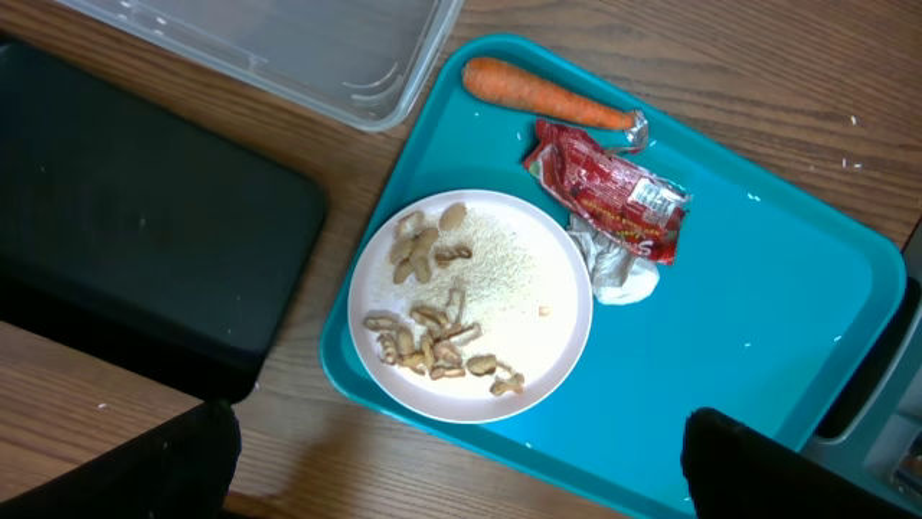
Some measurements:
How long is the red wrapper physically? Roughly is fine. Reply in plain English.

5 in end to end.

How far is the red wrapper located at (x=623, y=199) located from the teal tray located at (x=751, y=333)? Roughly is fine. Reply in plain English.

Just about 7 in.

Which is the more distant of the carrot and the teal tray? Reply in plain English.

The teal tray, by depth.

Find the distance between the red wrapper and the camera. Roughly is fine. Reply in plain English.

I'd say 14 in.

